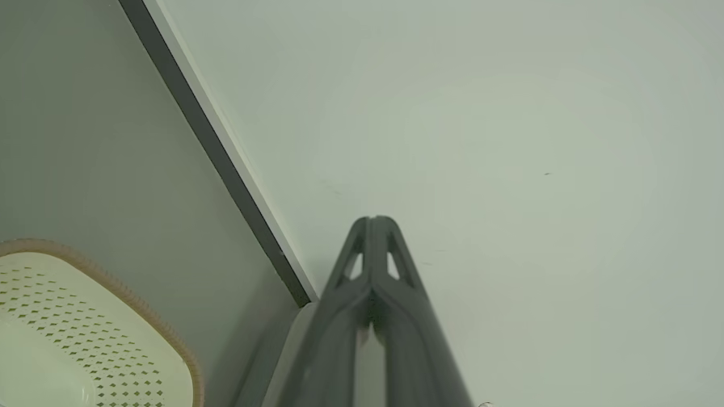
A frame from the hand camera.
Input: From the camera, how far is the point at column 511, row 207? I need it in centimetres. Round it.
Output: 71 cm
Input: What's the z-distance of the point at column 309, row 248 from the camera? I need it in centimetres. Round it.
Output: 81 cm
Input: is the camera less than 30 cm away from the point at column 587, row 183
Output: no
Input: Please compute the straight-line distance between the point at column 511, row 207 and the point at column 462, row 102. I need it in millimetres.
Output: 223 mm
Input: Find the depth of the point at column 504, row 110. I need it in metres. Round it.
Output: 0.61 m
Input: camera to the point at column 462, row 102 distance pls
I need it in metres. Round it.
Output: 0.61 m
